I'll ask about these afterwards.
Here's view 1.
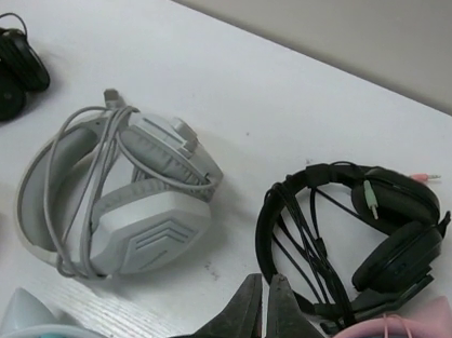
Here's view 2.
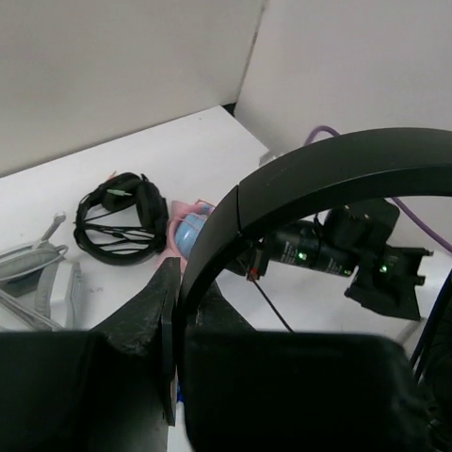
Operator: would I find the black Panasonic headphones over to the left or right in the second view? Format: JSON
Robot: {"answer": "left"}
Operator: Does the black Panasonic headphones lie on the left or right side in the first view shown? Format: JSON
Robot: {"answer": "right"}
